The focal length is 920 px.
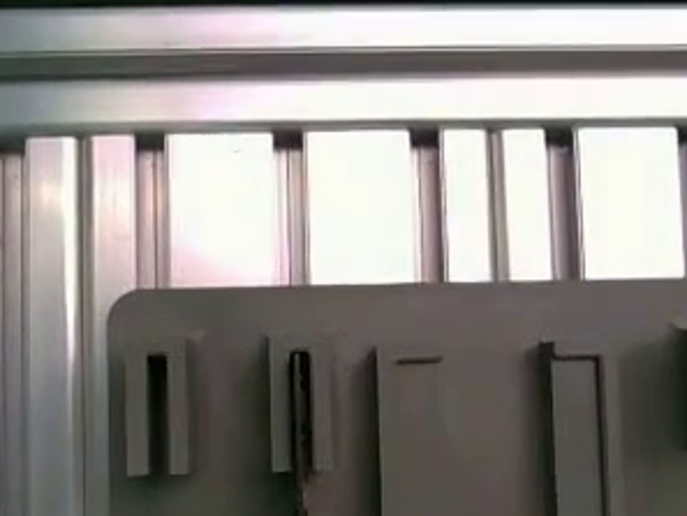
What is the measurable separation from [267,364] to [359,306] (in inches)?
1.19

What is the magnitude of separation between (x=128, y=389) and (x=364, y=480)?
6.9 centimetres

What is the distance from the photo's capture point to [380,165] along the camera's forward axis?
0.882 feet

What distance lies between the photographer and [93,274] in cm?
25.7

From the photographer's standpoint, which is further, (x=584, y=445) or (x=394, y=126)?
(x=394, y=126)

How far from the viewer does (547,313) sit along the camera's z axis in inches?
10.16

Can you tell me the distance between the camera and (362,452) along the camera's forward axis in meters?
0.25

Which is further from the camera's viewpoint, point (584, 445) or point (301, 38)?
point (301, 38)

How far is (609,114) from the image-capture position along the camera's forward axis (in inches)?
10.88

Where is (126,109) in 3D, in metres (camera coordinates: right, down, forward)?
(-0.063, -0.042, 0.265)

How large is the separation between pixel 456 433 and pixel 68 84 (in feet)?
0.49

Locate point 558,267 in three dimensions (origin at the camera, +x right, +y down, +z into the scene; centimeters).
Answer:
(6.2, 0.3, 26.8)

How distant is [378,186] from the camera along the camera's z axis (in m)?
0.27

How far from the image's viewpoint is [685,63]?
0.28 m

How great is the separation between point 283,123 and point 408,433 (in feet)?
0.32

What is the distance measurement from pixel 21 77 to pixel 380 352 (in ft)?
0.43

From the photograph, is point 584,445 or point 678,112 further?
point 678,112

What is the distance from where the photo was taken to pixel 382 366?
0.798ft

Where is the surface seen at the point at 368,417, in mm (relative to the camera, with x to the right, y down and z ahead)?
(7, 44, 249)

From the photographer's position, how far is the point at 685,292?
0.26 meters

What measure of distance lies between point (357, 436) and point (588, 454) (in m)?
0.06
